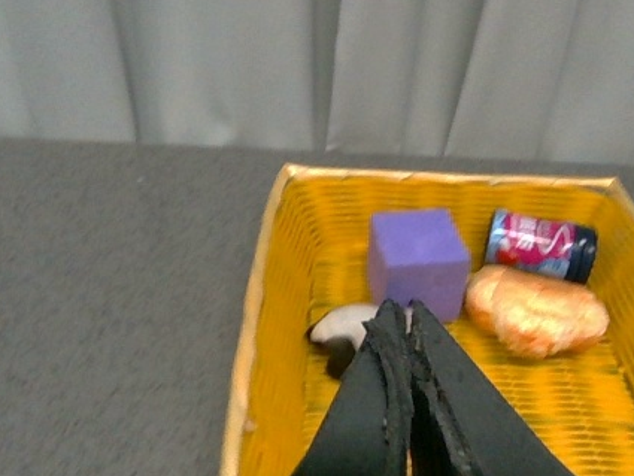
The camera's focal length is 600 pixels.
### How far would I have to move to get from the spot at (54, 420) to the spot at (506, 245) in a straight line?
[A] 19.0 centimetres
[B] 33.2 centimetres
B

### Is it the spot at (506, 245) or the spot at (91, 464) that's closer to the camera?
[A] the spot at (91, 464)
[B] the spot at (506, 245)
A

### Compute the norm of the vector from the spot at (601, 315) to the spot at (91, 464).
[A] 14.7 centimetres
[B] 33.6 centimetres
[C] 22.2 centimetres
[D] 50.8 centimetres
B

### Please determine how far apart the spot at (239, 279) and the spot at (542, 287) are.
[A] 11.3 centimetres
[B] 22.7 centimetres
B

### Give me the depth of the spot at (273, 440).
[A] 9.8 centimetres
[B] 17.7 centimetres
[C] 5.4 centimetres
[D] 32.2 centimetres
D

